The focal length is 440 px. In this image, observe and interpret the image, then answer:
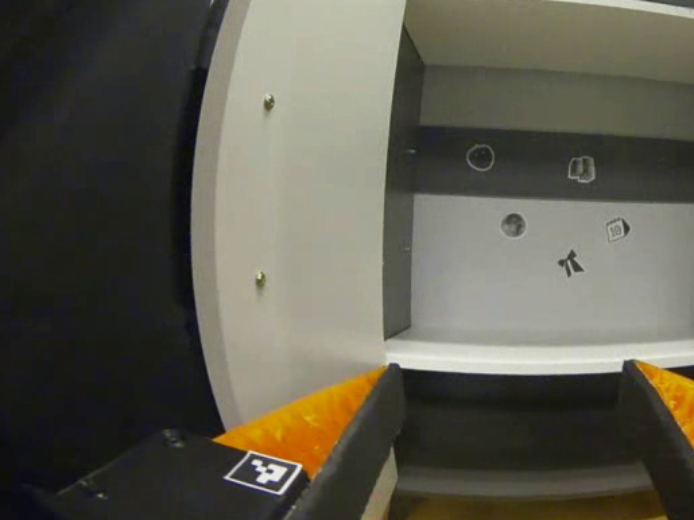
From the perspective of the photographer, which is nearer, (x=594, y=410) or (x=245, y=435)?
(x=245, y=435)

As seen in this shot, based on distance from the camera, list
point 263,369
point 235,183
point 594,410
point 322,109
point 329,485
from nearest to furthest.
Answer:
1. point 329,485
2. point 235,183
3. point 263,369
4. point 322,109
5. point 594,410

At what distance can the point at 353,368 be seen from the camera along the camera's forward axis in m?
0.360

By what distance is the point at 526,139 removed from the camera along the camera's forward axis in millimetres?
600

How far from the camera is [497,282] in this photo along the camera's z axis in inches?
26.34

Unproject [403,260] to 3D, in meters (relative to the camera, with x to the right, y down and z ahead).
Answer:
(0.084, 0.001, 0.641)

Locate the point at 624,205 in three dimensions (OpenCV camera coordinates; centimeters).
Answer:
(43.0, -8.9, 56.6)

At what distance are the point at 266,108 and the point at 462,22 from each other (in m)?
0.347

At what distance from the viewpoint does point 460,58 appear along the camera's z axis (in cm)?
55.9

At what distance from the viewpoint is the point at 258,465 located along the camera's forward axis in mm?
90

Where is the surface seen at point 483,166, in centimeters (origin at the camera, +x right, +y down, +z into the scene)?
(21.0, -16.7, 63.4)

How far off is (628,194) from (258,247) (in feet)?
1.967

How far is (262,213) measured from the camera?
0.218 m

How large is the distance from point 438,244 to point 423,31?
0.375 metres

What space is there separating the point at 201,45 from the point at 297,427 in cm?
100.1

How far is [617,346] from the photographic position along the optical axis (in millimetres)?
445

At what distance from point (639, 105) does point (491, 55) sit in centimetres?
26.6

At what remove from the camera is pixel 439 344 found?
0.519 meters

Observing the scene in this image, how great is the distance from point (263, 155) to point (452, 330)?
22.09 inches

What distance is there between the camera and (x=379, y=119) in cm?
37.5

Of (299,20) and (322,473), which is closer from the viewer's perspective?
(322,473)

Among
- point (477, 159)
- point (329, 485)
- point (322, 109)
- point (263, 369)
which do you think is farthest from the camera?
point (477, 159)

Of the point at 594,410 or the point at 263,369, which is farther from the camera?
the point at 594,410
